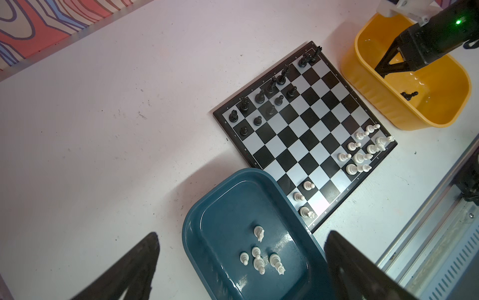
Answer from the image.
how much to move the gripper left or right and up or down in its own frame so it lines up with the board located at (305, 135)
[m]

right by 0.137 m and down by 0.045 m

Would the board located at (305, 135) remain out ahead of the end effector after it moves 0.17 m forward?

yes

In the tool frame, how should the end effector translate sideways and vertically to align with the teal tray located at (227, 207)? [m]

left by 0.021 m and down by 0.147 m

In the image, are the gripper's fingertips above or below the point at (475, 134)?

below

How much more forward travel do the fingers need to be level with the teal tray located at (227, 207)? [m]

roughly 0.172 m

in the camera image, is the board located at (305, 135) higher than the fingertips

yes

